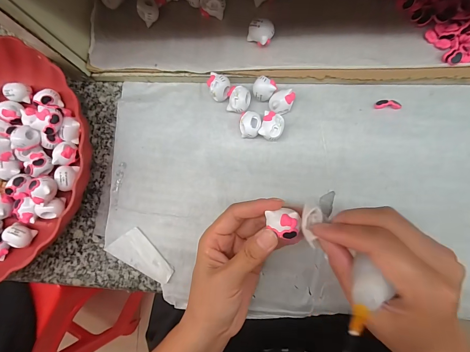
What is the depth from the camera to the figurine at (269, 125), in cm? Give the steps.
Opposite edges: (277, 113), (267, 140)
True size parallel to the image plane: about 2.7 cm
Size in pixels = sqrt((277 - 267)^2 + (140 - 113)^2) = 29 px
Focal length: about 260 px
Depth = focal length * true size / size in pixels = 260 * 2.7 / 29 = 24.2 cm
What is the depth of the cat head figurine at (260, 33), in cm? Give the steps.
Opposite edges: (247, 32), (274, 32)
True size parallel to the image plane: about 2.6 cm
Size in pixels = 274 - 247 = 27 px
Depth = focal length * true size / size in pixels = 260 * 2.6 / 27 = 25.0 cm
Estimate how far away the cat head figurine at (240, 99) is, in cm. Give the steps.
Opposite edges: (239, 85), (239, 113)
True size parallel to the image plane: about 2.8 cm
Size in pixels = 113 - 85 = 28 px
Depth = focal length * true size / size in pixels = 260 * 2.8 / 28 = 26.0 cm
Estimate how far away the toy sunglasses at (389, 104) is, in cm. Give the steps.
Opposite edges: (374, 105), (401, 105)
True size parallel to the image plane: about 2.6 cm
Size in pixels = 401 - 374 = 27 px
Depth = focal length * true size / size in pixels = 260 * 2.6 / 27 = 25.0 cm
